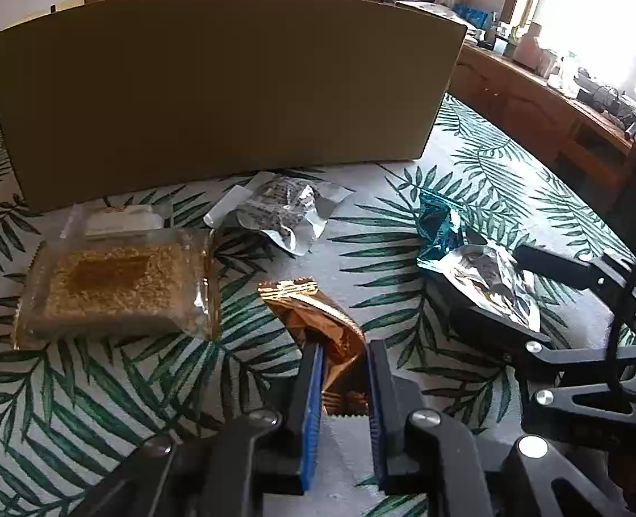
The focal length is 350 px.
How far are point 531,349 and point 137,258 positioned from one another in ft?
0.569

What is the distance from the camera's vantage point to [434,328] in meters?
0.163

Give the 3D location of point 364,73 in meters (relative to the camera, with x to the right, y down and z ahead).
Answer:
(0.027, -0.116, 0.196)

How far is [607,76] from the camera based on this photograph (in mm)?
1045

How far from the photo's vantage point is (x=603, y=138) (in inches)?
33.16

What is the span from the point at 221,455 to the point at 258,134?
7.32 inches

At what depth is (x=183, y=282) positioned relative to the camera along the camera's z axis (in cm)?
13.8

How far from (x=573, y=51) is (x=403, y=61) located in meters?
1.627

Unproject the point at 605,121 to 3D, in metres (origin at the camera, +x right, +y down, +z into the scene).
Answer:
(1.076, -0.532, 0.909)

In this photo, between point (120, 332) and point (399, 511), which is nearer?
point (399, 511)

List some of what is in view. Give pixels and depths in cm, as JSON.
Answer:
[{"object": "cardboard box", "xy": [220, 88], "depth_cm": 17.2}, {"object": "gold snack packet", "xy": [325, 333], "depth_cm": 12.0}]

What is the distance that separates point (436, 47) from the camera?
195 millimetres

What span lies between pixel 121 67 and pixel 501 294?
0.229 metres

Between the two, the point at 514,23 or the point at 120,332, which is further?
the point at 514,23

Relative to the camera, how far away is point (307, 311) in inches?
4.79

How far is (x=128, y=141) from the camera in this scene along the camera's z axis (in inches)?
6.78

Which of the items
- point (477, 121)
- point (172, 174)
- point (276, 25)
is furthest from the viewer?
point (477, 121)

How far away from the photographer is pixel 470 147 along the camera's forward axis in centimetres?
32.5
